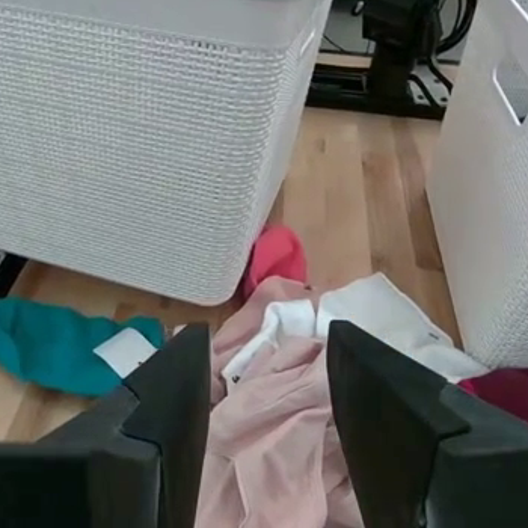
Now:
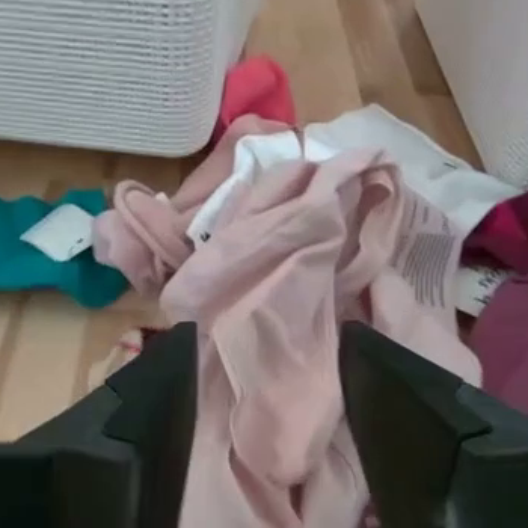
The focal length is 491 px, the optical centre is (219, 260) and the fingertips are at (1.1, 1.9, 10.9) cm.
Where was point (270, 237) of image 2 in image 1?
[282, 400]
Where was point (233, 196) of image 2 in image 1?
[259, 353]
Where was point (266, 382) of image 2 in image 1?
[268, 504]
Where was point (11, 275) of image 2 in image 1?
[82, 382]
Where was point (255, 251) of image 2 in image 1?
[271, 408]
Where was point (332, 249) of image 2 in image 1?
[325, 413]
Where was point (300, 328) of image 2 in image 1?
[296, 466]
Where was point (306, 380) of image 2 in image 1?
[297, 506]
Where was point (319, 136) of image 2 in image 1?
[330, 305]
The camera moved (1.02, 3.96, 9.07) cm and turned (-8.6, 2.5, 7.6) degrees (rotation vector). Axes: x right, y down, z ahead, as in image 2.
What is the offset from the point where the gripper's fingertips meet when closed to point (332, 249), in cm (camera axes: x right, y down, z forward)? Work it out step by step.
Same point in image 1: (325, 413)
Lens distortion: small
Corrected for the turn = (325, 413) rotated by (8.6, -2.5, -7.6) degrees = (313, 321)
Disparity in y = 321 − 249 = 72 px
Pixels from centre = 321 − 260 = 61 px
Depth = (focal length × move down − pixels from centre × move ahead) ÷ disparity = (491 × 3.96 − 61 × 9.07) ÷ 72 = (1944.36 − 553.27) ÷ 72 = 1391.09 ÷ 72 = 19.3 cm
Right of the camera = (x − centre x) × depth ÷ focal length = (332 − 219) × 19.3 ÷ 491 = 4.4 cm
Down from the camera = (y − centre y) × depth ÷ focal length = (249 − 260) × 19.3 ÷ 491 = -0.4 cm
From the fingertips = (right, down, depth) − fingertips = (4.4, -0.4, 19.3) − (1.1, 1.9, 10.9) = (3.3, -2.3, 8.4) cm
Would the fingertips close on that exact spot? no
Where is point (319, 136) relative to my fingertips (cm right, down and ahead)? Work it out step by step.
Same point in image 1: (330, 305)
Lens distortion: small
Corrected for the turn = (330, 305) rotated by (8.6, -2.5, -7.6) degrees = (308, 218)
Disparity in y = 218 − 136 = 82 px
Pixels from centre = 218 − 260 = -42 px
Depth = (focal length × move down − pixels from centre × move ahead) ÷ disparity = (491 × 3.96 − (-42) × 9.07) ÷ 82 = (1944.36 − (-380.94)) ÷ 82 = 2325.3 ÷ 82 = 28.4 cm
Right of the camera = (x − centre x) × depth ÷ focal length = (319 − 219) × 28.4 ÷ 491 = 5.8 cm
Down from the camera = (y − centre y) × depth ÷ focal length = (136 − 260) × 28.4 ÷ 491 = -7.2 cm
From the fingertips = (right, down, depth) − fingertips = (5.8, -7.2, 28.4) − (1.1, 1.9, 10.9) = (4.7, -9.1, 17.5) cm
Would the fingertips close on that exact spot? no
